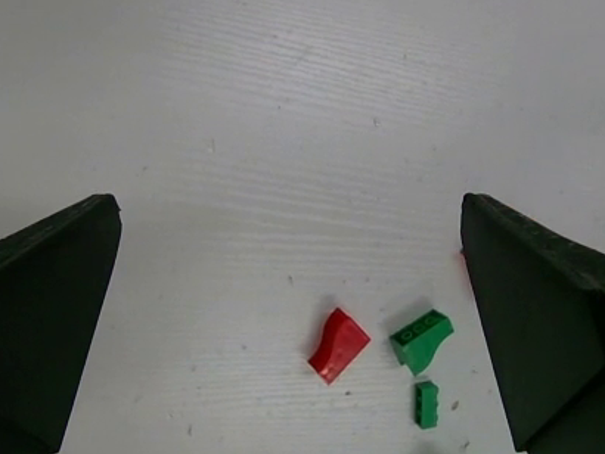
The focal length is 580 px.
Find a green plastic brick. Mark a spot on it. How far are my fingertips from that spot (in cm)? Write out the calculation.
Where the fingertips would meet: pixel (285, 206), depth ≈ 14.9 cm
Green plastic brick: pixel (416, 342), depth ≈ 30.9 cm
Ahead = object depth - fingertip depth = 30.9 - 14.9 = 16.0 cm
Right of the fingertips ≈ 6.4 cm
Down from the fingertips ≈ 9.1 cm
Straight-line distance = √(ahead² + right² + down²) = √(16.0² + 6.4² + 9.1²) = 19.5 cm
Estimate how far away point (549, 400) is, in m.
0.10
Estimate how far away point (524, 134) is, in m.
0.34
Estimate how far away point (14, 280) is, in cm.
9.9
